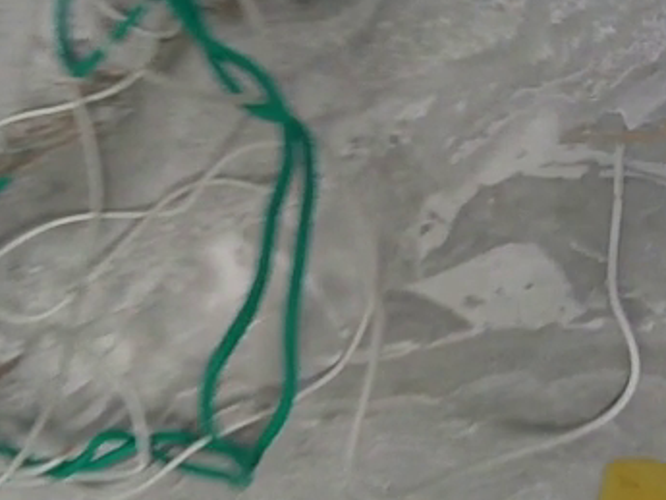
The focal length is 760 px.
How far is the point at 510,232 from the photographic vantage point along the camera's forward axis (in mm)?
175

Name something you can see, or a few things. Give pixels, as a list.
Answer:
- green cable (288, 217)
- white cable (616, 313)

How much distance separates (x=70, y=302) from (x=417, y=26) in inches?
4.92

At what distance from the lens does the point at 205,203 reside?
0.201 meters

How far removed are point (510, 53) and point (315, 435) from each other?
0.104 meters

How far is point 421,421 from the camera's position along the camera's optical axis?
0.184 metres

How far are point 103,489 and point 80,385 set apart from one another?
1.20 inches

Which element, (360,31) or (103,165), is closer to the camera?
(360,31)

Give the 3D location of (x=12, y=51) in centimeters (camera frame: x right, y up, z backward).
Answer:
(-9.8, 6.1, -22.1)

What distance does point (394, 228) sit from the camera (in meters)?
0.184

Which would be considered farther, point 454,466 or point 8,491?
point 8,491

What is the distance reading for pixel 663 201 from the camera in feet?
0.540

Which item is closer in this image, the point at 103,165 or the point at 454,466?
the point at 454,466

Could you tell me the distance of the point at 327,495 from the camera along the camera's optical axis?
0.193 metres

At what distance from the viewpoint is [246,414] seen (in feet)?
0.655

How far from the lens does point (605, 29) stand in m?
0.166

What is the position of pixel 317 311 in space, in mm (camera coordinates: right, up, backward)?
(-4, -15, -192)

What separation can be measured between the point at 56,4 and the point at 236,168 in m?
0.078
